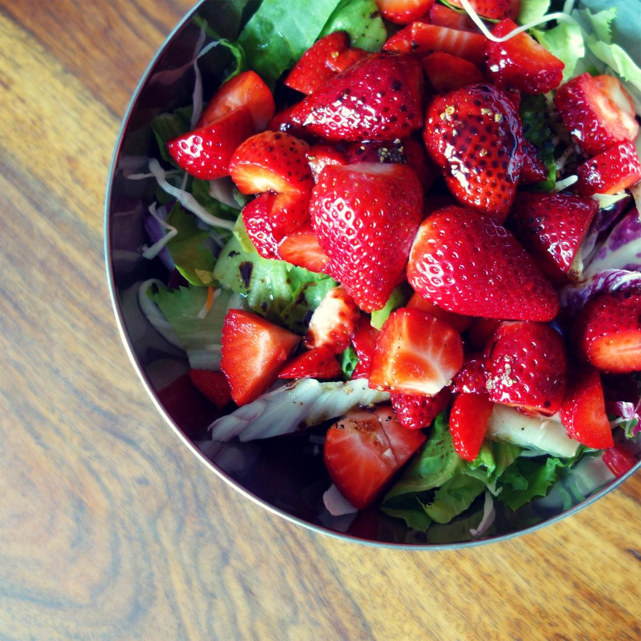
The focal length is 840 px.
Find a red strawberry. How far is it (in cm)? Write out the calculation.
Position in the image: (477, 269)
Opposite edges: (416, 236), (557, 310)
Span in pixels = sqrt((557 - 416)^2 + (310 - 236)^2) = 159 px
Physical span: about 4.0 cm
Depth = focal length * physical span / span in pixels = 840 * 4.0 / 159 = 21.1 cm
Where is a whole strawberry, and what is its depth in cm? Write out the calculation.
Position in the image: (367, 225)
Opposite edges: (366, 163), (367, 310)
Span in pixels = sqrt((367 - 366)^2 + (310 - 163)^2) = 147 px
Physical span: about 3.7 cm
Depth = focal length * physical span / span in pixels = 840 * 3.7 / 147 = 21.1 cm
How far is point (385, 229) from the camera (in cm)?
20.8
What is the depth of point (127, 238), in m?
0.23
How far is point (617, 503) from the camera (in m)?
0.25
